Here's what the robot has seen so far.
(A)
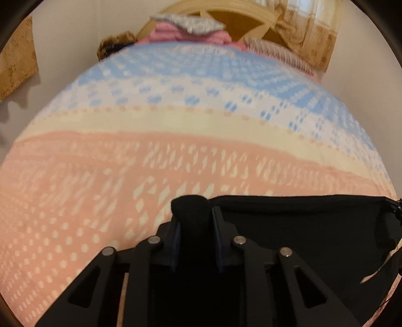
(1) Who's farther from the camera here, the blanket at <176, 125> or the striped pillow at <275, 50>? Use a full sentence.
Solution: When the blanket at <176, 125> and the striped pillow at <275, 50> are compared by camera distance, the farther is the striped pillow.
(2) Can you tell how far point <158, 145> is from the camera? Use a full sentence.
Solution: Looking through the camera, point <158, 145> is about 201 mm away.
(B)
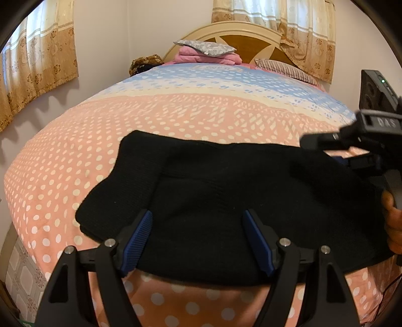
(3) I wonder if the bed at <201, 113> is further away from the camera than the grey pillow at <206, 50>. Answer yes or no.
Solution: no
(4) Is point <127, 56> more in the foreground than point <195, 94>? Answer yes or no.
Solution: no
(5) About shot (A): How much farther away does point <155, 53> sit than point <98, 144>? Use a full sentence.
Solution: Taking point <98, 144> as the reference, point <155, 53> is farther away by 326 mm.
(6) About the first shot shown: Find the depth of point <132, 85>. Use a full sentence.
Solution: Measured from the camera, point <132, 85> is 303 mm away.
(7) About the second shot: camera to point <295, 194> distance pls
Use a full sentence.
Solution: Measured from the camera, point <295, 194> is 125 mm away.
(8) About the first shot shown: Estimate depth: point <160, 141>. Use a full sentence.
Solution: Point <160, 141> lies at roughly 205 mm from the camera.
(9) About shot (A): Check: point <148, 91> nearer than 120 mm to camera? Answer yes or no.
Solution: no
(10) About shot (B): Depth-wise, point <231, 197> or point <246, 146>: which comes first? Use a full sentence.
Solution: Point <231, 197> and point <246, 146> differ in depth, and the closer of them is point <231, 197>.
